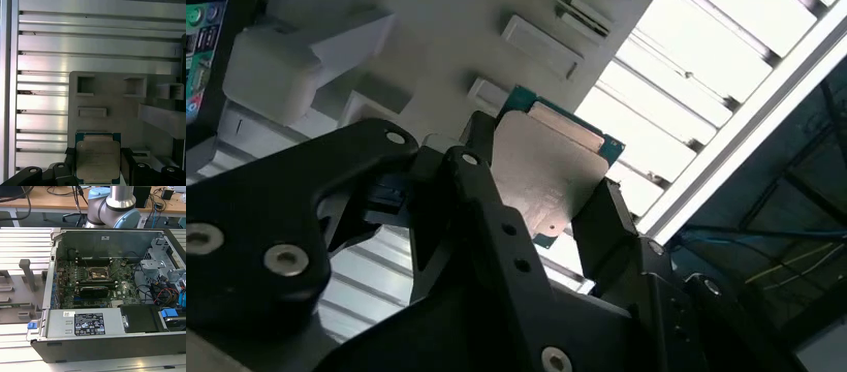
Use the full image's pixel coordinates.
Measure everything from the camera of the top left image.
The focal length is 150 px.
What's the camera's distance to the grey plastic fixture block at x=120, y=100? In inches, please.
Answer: About 12.1 in.
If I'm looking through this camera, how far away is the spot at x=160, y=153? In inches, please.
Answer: About 12.5 in.
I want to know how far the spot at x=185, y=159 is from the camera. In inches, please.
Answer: About 12.1 in.
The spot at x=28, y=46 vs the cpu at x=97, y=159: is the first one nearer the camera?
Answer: No.
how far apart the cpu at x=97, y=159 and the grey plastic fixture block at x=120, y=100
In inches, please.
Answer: About 7.1 in.
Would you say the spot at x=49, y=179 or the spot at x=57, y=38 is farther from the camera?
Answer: The spot at x=57, y=38.
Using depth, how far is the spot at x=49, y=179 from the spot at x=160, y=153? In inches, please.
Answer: About 11.2 in.
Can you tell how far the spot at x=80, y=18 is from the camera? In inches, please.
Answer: About 12.1 in.
